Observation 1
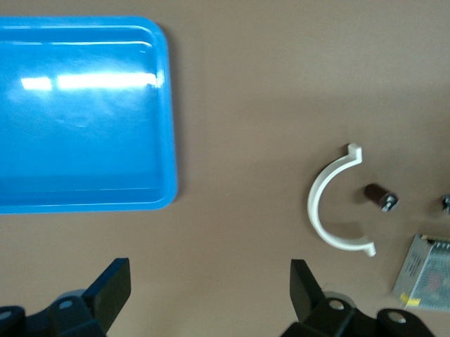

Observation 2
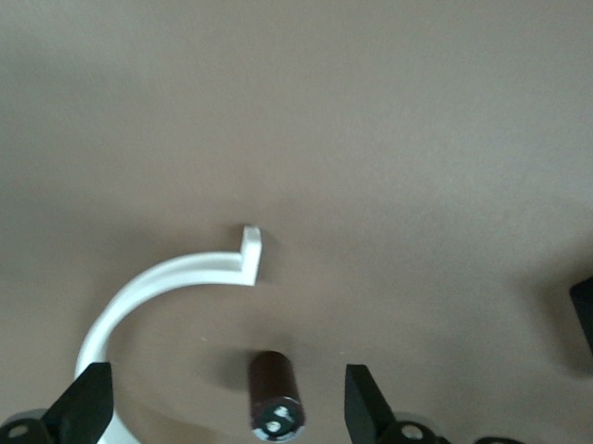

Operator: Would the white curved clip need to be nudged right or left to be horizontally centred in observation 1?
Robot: left
